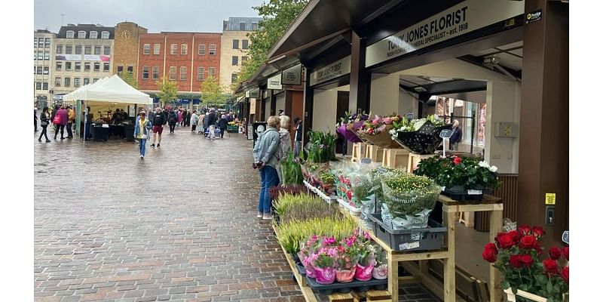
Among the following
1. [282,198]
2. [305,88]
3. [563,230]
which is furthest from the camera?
[305,88]

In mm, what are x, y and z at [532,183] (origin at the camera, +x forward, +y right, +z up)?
(3602, 1852, -263)

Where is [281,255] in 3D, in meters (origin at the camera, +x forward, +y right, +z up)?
(5.33, -0.24, -1.24)

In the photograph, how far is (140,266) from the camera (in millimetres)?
4762

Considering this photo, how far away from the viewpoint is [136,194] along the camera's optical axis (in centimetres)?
868

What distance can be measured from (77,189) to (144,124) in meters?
6.31

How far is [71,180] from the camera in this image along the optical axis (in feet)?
32.4

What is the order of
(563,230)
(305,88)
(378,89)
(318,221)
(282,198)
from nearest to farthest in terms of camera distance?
(563,230), (318,221), (282,198), (378,89), (305,88)

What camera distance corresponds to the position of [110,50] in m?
69.7

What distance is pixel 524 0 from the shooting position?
3787 millimetres

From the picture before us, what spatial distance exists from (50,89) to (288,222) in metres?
74.8

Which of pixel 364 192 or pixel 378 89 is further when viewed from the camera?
pixel 378 89

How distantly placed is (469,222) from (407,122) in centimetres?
228

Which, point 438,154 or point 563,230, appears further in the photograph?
point 438,154

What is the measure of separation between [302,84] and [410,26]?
9396 millimetres

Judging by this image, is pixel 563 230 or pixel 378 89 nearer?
pixel 563 230

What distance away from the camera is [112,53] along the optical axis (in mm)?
69062

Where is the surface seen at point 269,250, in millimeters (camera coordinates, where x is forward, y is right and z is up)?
(5508, -393, -1215)

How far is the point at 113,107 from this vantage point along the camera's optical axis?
2755cm

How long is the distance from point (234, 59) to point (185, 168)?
52572 mm

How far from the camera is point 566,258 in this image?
8.28 feet

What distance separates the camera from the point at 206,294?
4094mm

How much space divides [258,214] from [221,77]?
57.8 m
